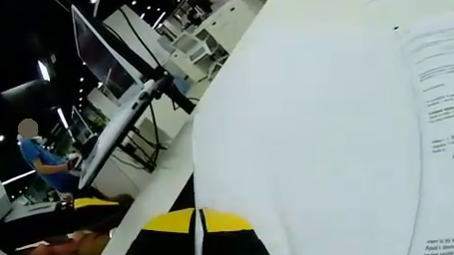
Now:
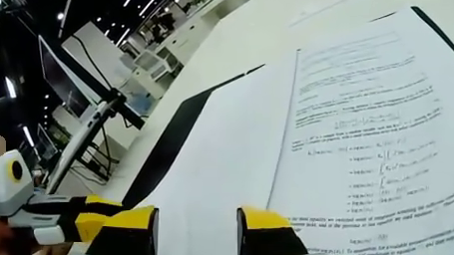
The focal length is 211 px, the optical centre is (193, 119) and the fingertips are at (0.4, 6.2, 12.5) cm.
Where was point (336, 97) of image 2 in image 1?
out of view
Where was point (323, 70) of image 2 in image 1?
[438, 55]
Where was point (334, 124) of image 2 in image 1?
out of view
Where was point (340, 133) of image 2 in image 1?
out of view
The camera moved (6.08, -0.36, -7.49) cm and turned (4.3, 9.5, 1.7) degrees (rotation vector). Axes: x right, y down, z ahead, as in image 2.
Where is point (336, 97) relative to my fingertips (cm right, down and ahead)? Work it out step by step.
Match in image 1: out of view, so can't triangulate
Depth by eye ≈ 15.8 cm
Right of the camera ≈ 12.9 cm
Down from the camera ≈ -2.0 cm
From the fingertips = (right, down, depth) - fingertips = (12.9, -2.0, 15.8) - (0.4, 6.2, 12.5) = (12.5, -8.2, 3.3) cm
Between the fingers? no
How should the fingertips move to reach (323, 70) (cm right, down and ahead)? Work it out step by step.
Match in image 1: (438, 55)
Lens distortion: too large to triangulate
Depth by eye ≈ 19.3 cm
Right of the camera ≈ 14.1 cm
Down from the camera ≈ -5.4 cm
From the fingertips = (right, down, depth) - fingertips = (14.1, -5.4, 19.3) - (0.4, 6.2, 12.5) = (13.7, -11.6, 6.8) cm
Between the fingers? no
